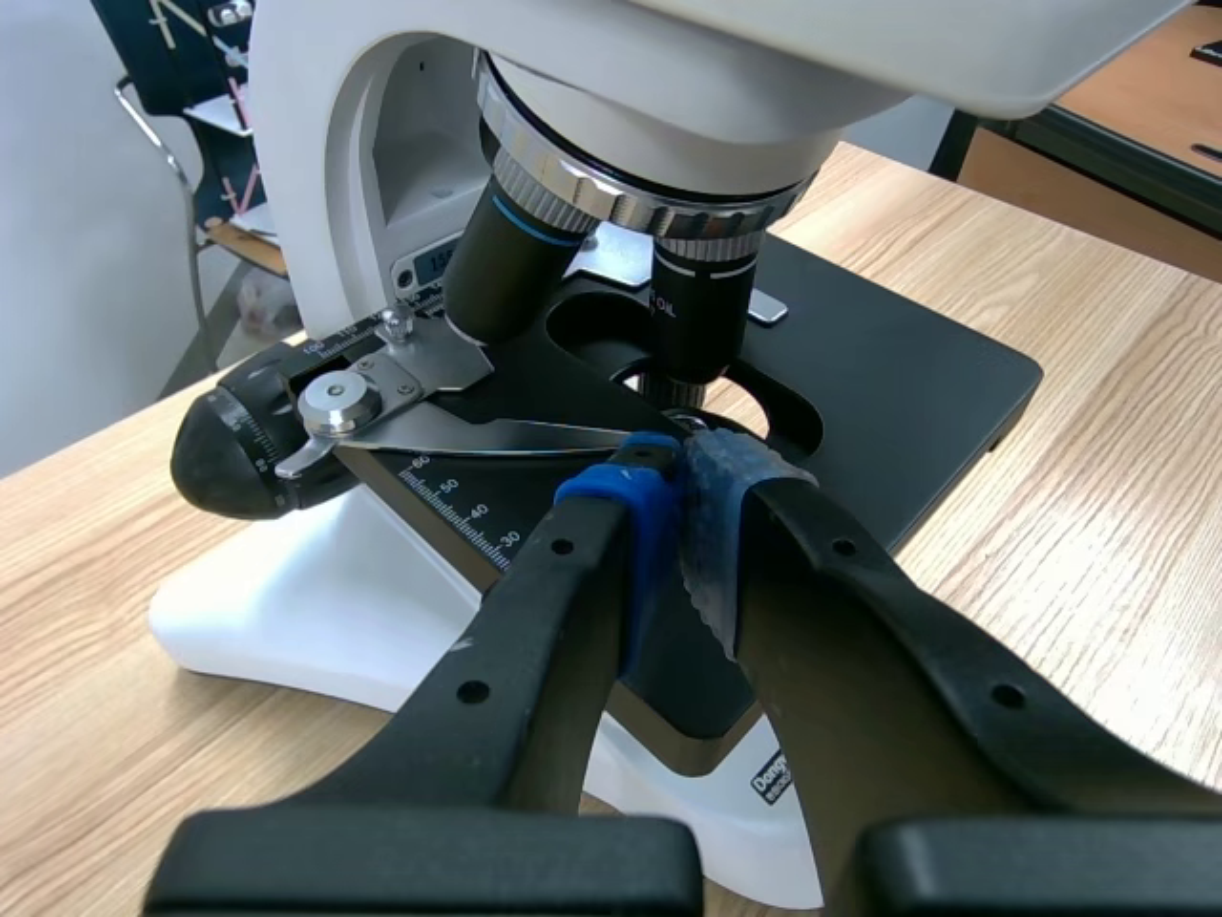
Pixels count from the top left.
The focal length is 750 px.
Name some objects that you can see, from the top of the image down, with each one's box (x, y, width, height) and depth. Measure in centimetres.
- white microscope: [151, 0, 1037, 907], 11.7 cm
- black chair: [92, 0, 194, 369], 103.7 cm
- brown wooden desk: [0, 147, 1222, 770], 38.2 cm

